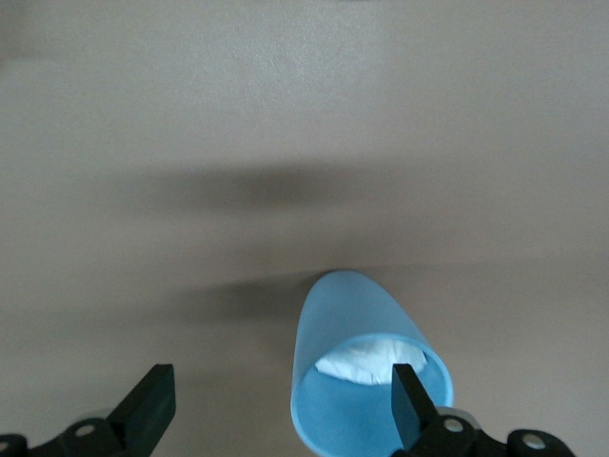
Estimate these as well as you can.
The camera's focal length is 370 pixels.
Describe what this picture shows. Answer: A light blue cup with something white inside lies on a plain pale grey surface, with the black fingers of a gripper at the bottom of the view.
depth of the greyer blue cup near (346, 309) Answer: 20.6 cm.
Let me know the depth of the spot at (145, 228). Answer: 25.0 cm.
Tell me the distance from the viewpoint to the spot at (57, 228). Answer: 24.5 cm.
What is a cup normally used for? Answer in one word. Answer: Drinking
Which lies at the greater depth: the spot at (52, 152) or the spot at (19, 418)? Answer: The spot at (19, 418).
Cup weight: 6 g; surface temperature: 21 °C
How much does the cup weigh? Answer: 6 g
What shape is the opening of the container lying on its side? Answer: Round
